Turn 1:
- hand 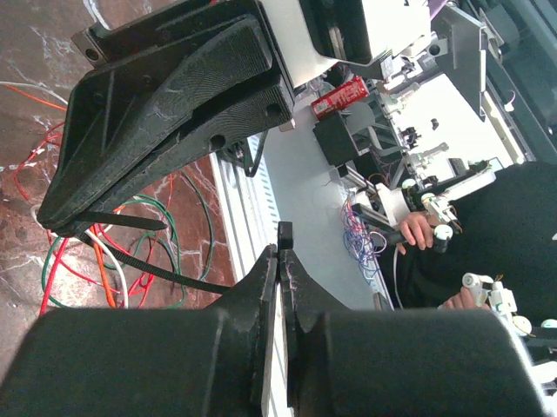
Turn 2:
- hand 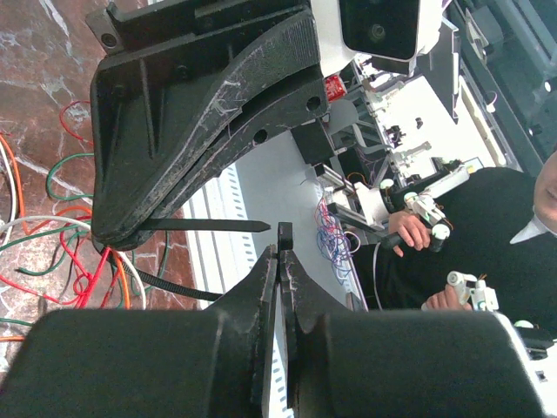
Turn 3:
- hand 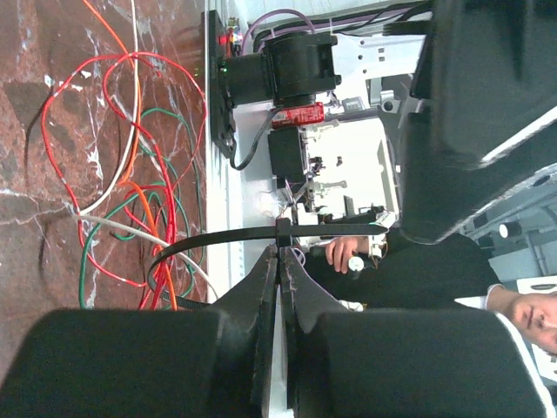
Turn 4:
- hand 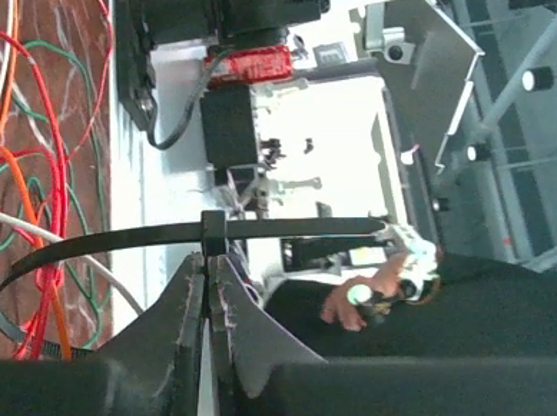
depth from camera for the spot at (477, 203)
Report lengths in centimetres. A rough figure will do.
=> 480
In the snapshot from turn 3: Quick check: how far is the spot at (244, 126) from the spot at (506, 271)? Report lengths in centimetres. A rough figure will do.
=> 374
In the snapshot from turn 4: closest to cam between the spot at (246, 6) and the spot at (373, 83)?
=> spot at (246, 6)
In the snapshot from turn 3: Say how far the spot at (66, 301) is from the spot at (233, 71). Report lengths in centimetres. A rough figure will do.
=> 35
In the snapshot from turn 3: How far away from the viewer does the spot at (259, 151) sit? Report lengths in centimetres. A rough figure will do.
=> 71
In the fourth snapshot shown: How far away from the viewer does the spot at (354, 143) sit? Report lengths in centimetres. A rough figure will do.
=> 384
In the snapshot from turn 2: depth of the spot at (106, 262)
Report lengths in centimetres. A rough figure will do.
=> 28
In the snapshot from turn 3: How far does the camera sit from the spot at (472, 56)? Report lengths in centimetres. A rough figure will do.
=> 8
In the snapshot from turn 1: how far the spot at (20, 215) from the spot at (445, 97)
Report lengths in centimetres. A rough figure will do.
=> 372
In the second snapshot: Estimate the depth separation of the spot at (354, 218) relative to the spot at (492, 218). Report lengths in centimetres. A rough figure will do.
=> 15
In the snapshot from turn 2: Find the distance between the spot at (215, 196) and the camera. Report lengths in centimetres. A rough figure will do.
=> 45
